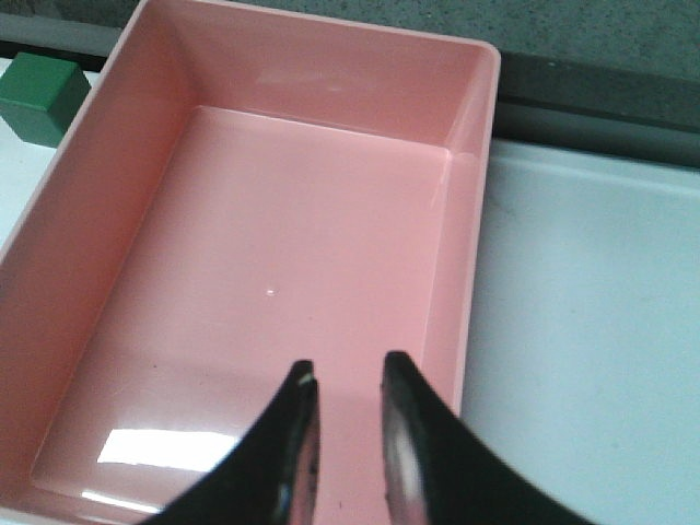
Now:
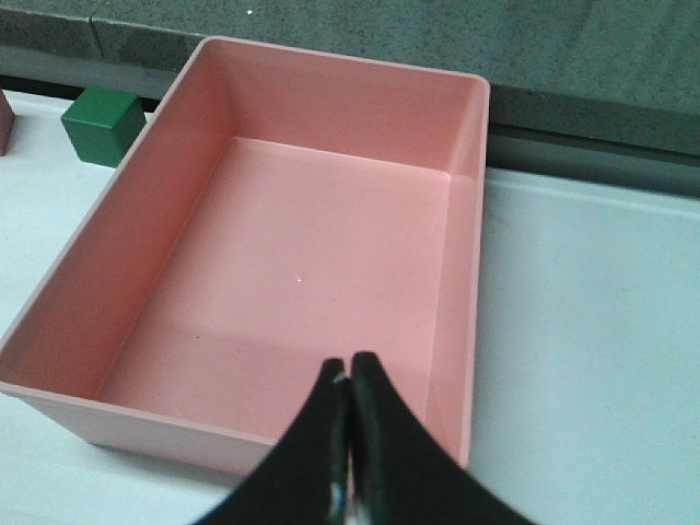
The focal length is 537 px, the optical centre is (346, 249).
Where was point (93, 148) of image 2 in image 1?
[29, 128]
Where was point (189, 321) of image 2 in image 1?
[146, 346]
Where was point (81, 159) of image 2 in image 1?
[22, 139]
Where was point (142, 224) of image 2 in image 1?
[80, 243]
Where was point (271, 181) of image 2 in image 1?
[241, 163]
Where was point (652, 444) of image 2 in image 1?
[661, 489]
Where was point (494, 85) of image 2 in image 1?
[507, 54]
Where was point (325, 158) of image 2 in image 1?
[304, 131]
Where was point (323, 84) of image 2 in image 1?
[296, 49]
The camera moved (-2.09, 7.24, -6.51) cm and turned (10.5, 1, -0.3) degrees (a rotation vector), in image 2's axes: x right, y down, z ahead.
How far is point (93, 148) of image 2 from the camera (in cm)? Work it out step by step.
Match in image 1: (29, 128)
Lens distortion: small
With the camera's turn undone = (29, 128) rotated by (-10.5, -1, 0.3) degrees = (24, 226)
Parallax in y = 226 - 148 = 78 px
Pixels from centre = 226 - 249 = -23 px
Depth = (focal length * move down - pixels from centre * move ahead) / parallax = (537 * 7.24 - (-23) * (-6.51)) / 78 = (3887.88 - 149.73) / 78 = 3738.15 / 78 = 47.9 cm
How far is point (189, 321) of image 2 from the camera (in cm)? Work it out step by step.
Match in image 1: (146, 346)
Lens distortion: small
With the camera's turn undone = (146, 346) rotated by (-10.5, -1, 0.3) degrees = (124, 452)
Parallax in y = 452 - 321 = 131 px
Pixels from centre = 452 - 249 = 203 px
Depth = (focal length * move down - pixels from centre * move ahead) / parallax = (537 * 7.24 - 203 * (-6.51)) / 131 = (3887.88 - (-1321.53)) / 131 = 5209.41 / 131 = 39.8 cm
